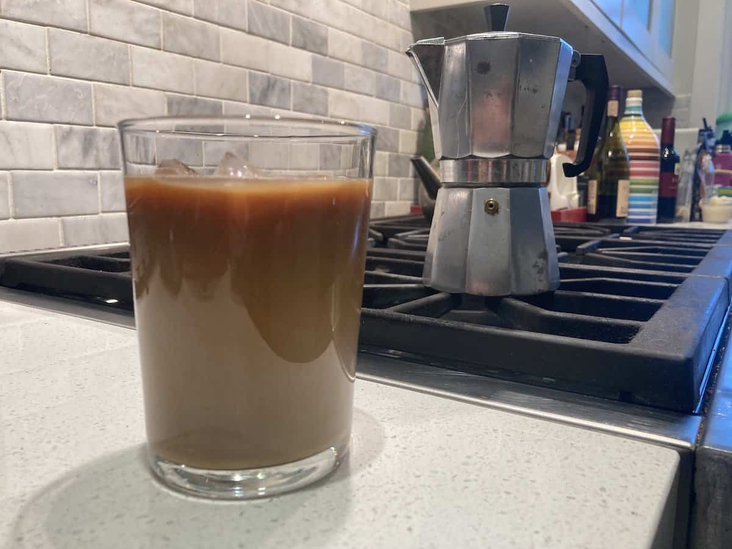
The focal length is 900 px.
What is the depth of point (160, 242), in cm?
35.1
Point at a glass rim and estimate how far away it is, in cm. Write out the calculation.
Pixel: (246, 121)
Opposite edges: (117, 123), (374, 129)
Apparent size = √((374 - 117)² + (129 - 123)²) = 257 px
Real size ≈ 10.1 cm
Depth = focal length · real size / apparent size = 900 · 10.1 / 257 = 35.4 cm
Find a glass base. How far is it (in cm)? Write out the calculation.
Pixel: (247, 476)
Opposite edges: (162, 482), (337, 466)
Apparent size = √((337 - 162)² + (482 - 466)²) = 176 px
Real size ≈ 6.8 cm
Depth = focal length · real size / apparent size = 900 · 6.8 / 176 = 34.8 cm
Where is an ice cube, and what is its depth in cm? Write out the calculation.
Pixel: (235, 168)
Opposite edges: (219, 163), (259, 172)
Apparent size = √((259 - 219)² + (172 - 163)²) = 41 px
Real size ≈ 1.6 cm
Depth = focal length · real size / apparent size = 900 · 1.6 / 41 = 35.1 cm
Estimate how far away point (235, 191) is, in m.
0.338
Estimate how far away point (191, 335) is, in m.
0.350
